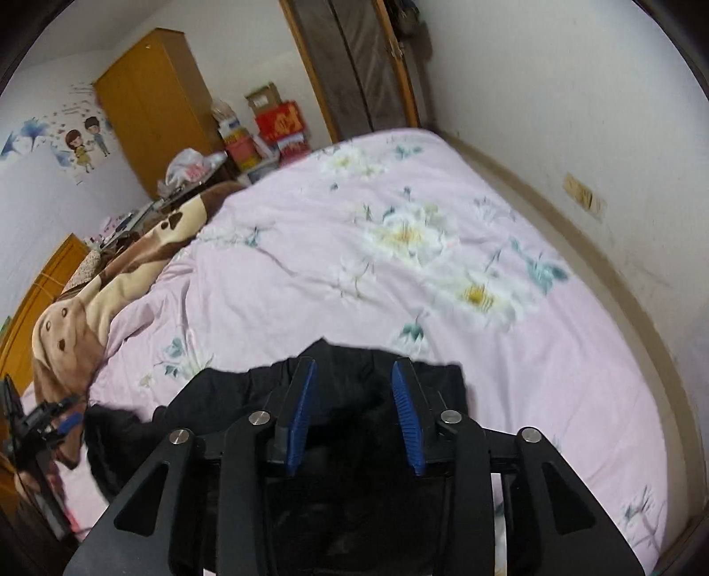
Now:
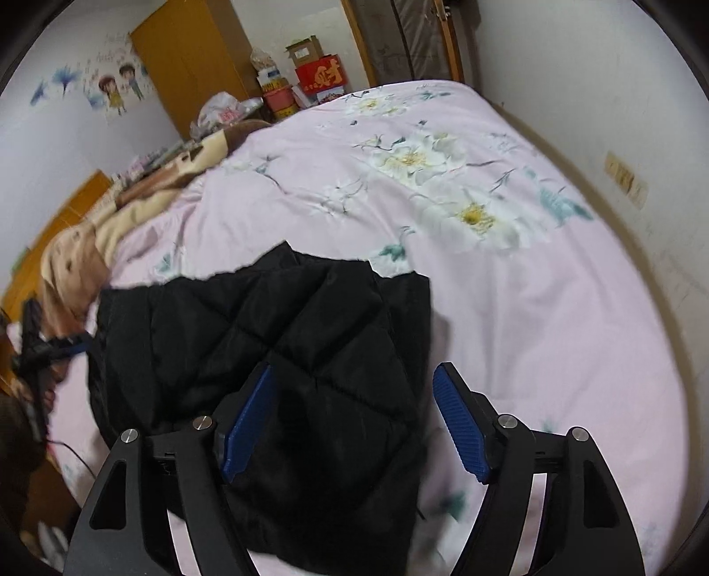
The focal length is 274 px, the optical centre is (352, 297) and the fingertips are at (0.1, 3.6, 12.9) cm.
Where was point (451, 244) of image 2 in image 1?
[464, 324]
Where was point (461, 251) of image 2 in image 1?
[473, 330]
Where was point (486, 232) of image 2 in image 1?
[489, 310]
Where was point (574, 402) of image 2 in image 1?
[567, 428]
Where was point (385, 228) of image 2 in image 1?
[402, 312]
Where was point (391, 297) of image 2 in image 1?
[440, 385]
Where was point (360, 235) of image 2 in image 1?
[380, 318]
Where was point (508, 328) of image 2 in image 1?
[517, 385]
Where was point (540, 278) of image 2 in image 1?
[535, 343]
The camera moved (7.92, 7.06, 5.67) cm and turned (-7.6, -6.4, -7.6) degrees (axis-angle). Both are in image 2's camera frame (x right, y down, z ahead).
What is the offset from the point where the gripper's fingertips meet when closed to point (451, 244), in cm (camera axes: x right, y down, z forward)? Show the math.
Same point in image 1: (464, 324)
Lens distortion: too large to triangulate
Estimated depth ≈ 27.1 cm
Right of the camera ≈ 10.5 cm
Down from the camera ≈ -5.6 cm
From the fingertips = (right, down, depth) - fingertips = (10.5, -5.6, 27.1) - (0.1, 3.6, 12.9) = (10.4, -9.2, 14.2) cm
Would the fingertips close on that exact spot? no
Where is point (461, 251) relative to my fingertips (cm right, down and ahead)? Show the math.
Same point in image 1: (473, 330)
Lens distortion: too large to triangulate
Estimated depth ≈ 25.9 cm
Right of the camera ≈ 11.1 cm
Down from the camera ≈ -4.7 cm
From the fingertips = (right, down, depth) - fingertips = (11.1, -4.7, 25.9) - (0.1, 3.6, 12.9) = (11.0, -8.3, 13.0) cm
Would the fingertips close on that exact spot? no
